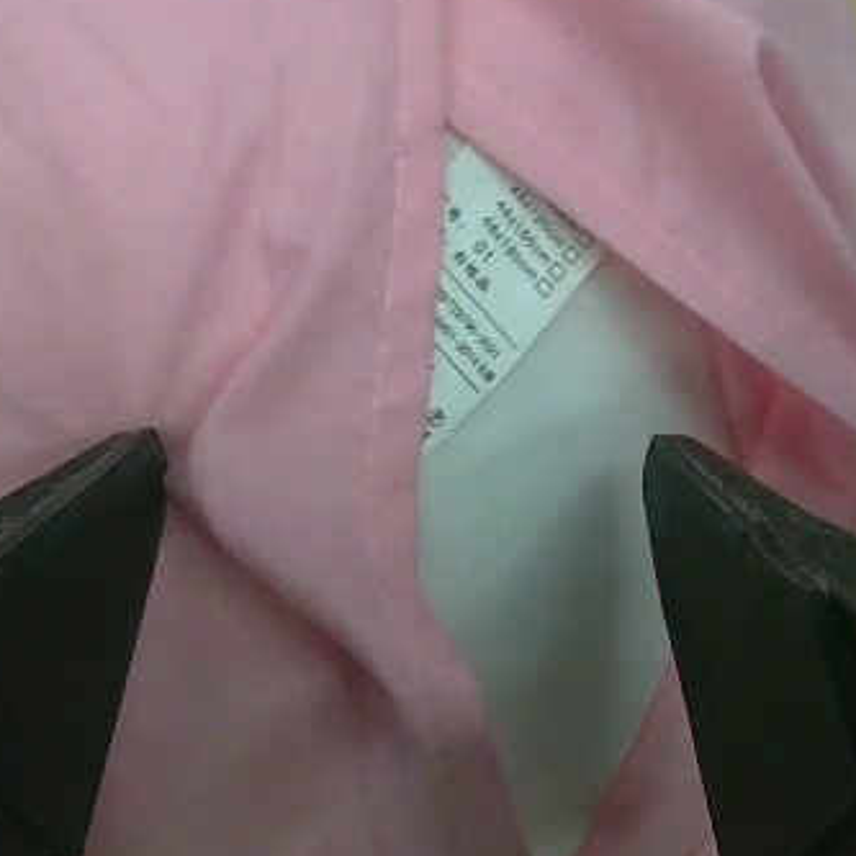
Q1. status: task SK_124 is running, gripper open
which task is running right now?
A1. the task running is SK_124.

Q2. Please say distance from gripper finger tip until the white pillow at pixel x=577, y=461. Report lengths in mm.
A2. 29

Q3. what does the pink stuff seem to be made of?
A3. it looks like a thin, smooth woven fabric.

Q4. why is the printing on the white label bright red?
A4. the printing on the label is actually dark, not bright red.

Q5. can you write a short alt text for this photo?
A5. two dark gripper fingers over folds of pink fabric, with a white printed label showing through an opening.

